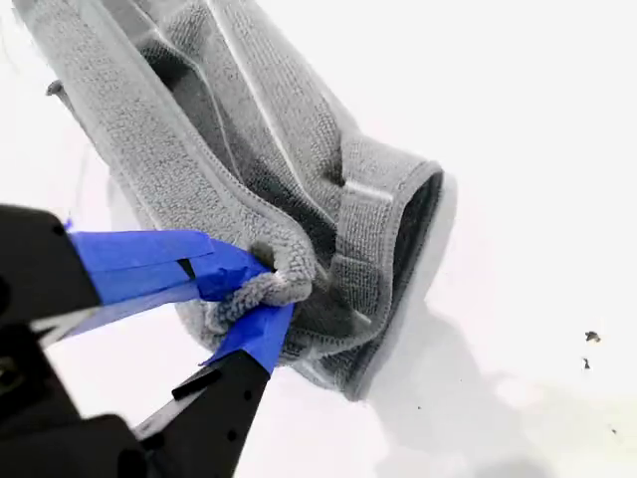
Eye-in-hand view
The spot at pixel [544, 203] or the spot at pixel [342, 369]: which one is farther away from the camera? Answer in a sentence.
Answer: Of the spot at pixel [544, 203] and the spot at pixel [342, 369], the camera is farther from the spot at pixel [342, 369].
From this vantage point, how far off is the spot at pixel [506, 379]? [inches] Answer in a sentence.
Answer: From the lens, the spot at pixel [506, 379] is about 6.0 in away.
Measure the straight-line distance from the spot at pixel [506, 379] to the spot at pixel [544, 203]. [inches] Answer in a sentence.
Answer: Between the spot at pixel [506, 379] and the spot at pixel [544, 203], the distance is 2.4 in.
Does the spot at pixel [516, 43] lie beyond 4 in of the camera? True or false?
Answer: True
